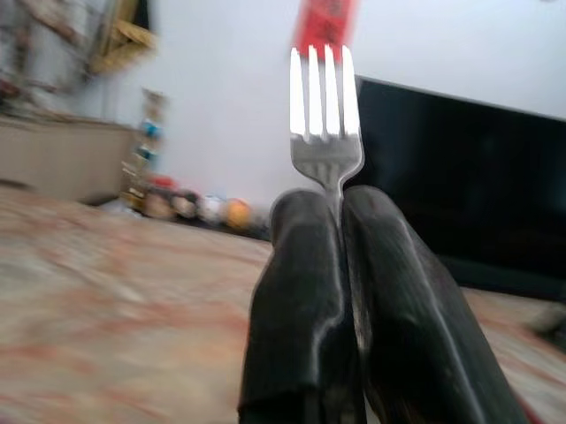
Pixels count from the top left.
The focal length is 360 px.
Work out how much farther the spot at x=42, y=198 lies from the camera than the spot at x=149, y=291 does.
Approximately 34.1 cm.

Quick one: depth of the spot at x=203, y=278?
Approximately 55.1 cm.

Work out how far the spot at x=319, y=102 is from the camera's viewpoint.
Approximately 12.6 cm.

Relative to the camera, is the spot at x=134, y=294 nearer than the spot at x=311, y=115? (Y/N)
N.

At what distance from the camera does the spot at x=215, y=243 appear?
Approximately 79.6 cm.

